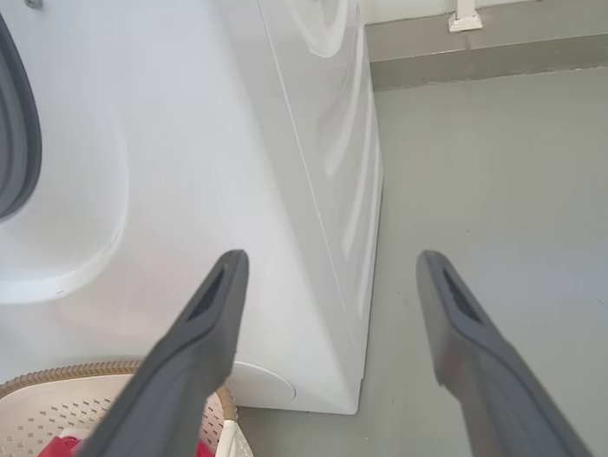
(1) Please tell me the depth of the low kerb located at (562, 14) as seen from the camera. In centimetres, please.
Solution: About 87.1 centimetres.
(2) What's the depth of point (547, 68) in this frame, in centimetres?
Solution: I'd estimate 84.5 centimetres.
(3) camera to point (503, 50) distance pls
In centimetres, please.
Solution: 83.0 centimetres.
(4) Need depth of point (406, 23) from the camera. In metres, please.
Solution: Around 0.972 metres.
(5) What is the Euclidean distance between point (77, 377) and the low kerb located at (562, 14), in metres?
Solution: roughly 1.098 metres
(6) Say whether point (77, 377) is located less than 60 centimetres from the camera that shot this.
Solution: Yep
